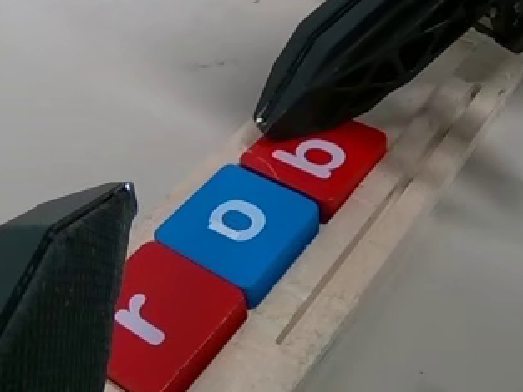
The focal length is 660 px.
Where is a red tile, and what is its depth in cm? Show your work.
Location: (177, 312)
Edge pixels: (127, 390), (200, 266)
Apparent span = √((200 - 127)² + (390 - 266)²) = 144 px
Actual span ≈ 3.1 cm
Depth = focal length · actual span / apparent span = 660 · 3.1 / 144 = 14.2 cm
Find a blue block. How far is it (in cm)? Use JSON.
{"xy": [244, 226], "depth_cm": 16.0}
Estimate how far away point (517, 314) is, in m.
0.150
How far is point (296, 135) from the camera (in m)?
0.183
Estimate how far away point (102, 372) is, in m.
0.087
